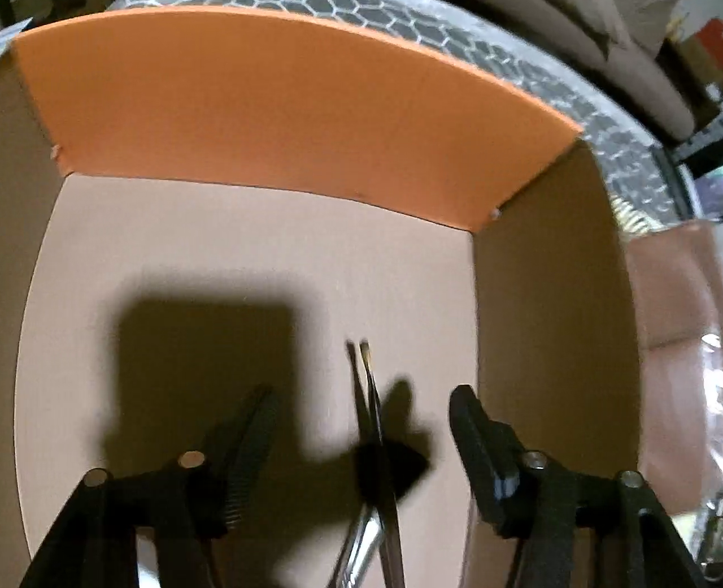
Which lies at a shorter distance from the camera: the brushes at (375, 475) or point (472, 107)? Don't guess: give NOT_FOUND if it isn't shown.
point (472, 107)
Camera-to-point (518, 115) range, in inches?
around 4.3 inches
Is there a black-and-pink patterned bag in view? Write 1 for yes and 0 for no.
0
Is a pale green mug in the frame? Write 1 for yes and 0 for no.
0
